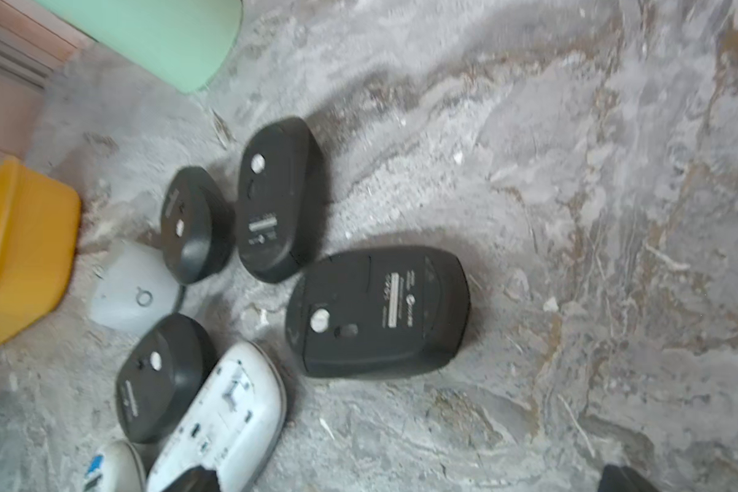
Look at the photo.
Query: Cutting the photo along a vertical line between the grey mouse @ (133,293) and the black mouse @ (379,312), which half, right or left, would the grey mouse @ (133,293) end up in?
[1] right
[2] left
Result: [2]
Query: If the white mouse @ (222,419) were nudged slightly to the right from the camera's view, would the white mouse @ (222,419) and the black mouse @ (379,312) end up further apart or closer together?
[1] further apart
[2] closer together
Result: [2]
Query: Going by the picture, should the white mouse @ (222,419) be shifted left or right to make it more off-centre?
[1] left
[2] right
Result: [1]
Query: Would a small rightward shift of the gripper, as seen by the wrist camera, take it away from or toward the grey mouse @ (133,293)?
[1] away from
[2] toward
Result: [1]
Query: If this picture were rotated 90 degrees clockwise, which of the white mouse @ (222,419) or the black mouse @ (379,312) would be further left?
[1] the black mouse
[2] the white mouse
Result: [2]
